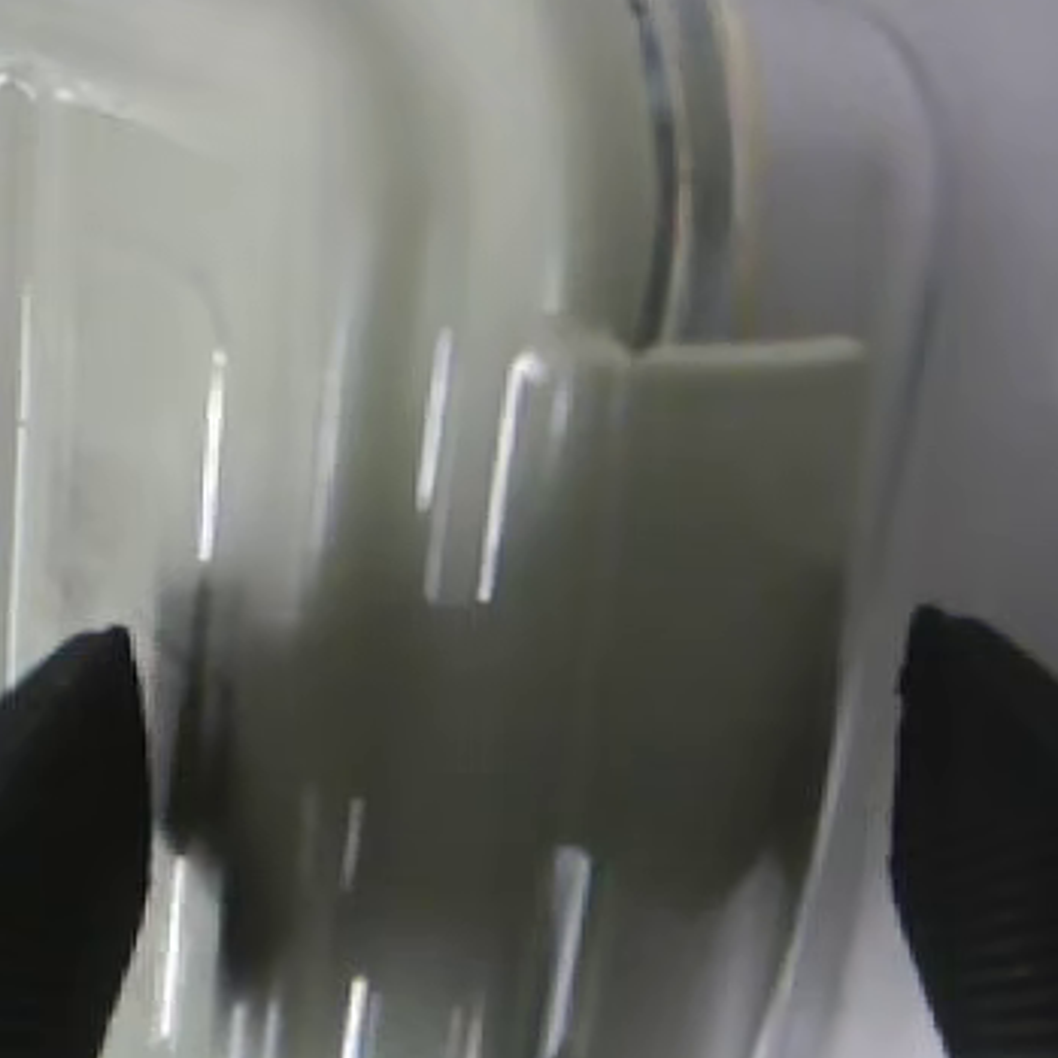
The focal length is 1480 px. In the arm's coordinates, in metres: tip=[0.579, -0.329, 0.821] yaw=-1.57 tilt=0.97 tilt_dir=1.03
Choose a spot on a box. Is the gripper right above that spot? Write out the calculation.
Box: pixel (431, 498)
Where the gripper would land: (517, 723)
Error right in the image ≈ 0.020 m (measured parallel to the ground, though from here the point appears left of the landing spot)
Error up in the image ≈ 0.020 m
Image right, in the arm's axes = (cos(yaw), sin(yaw)) = (cos(-1.57), sin(-1.57)) = (0.001, -1.000)
Image up, in the arm's axes = (-sin(yaw), cos(yaw)) = (1.000, 0.001)
Move = error right · image right + error up · image up = 0.020 · (0.001, -1.000) + 0.020 · (1.000, 0.001) = (0.020, -0.020) m
Goal = tip + move = (0.579, -0.329) + (0.020, -0.020) = (0.599, -0.349) m
Distance to move = √(0.020² + (-0.020)²) = 0.028 m
Lined up (within 0.02 m)? 0.028 ≥ 0.02, so no
